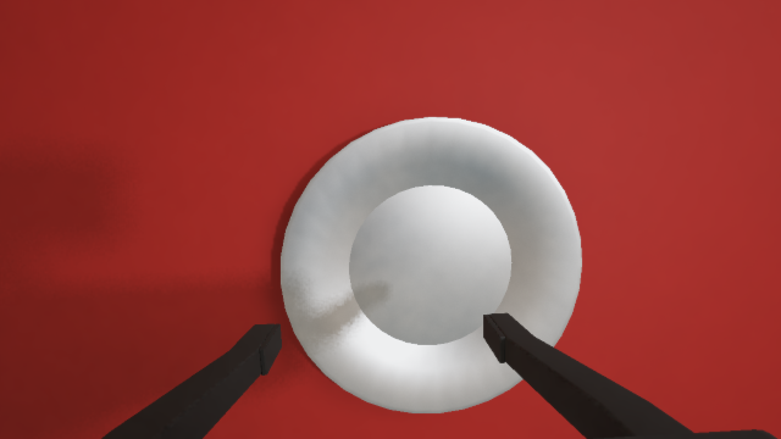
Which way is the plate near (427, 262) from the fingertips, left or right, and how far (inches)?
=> Right by 1.4in
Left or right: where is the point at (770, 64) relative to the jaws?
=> Right
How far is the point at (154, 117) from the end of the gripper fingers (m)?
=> ~0.210m
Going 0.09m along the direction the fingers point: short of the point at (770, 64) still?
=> Yes
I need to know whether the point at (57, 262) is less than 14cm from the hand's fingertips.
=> No
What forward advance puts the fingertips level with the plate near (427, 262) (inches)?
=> ~4.0in
